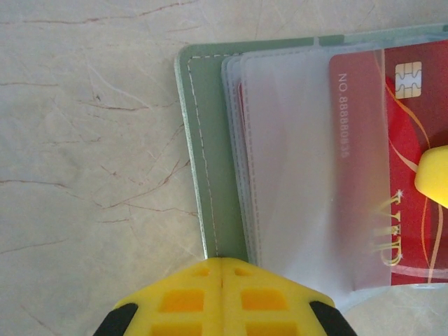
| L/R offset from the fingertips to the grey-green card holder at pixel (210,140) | Left 0.004 m |
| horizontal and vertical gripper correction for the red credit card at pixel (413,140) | Right 0.066 m and up 0.040 m |
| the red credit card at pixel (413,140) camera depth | 0.094 m |
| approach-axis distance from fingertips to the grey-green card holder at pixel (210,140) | 0.012 m |
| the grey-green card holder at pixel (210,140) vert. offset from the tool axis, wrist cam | Up 0.043 m |
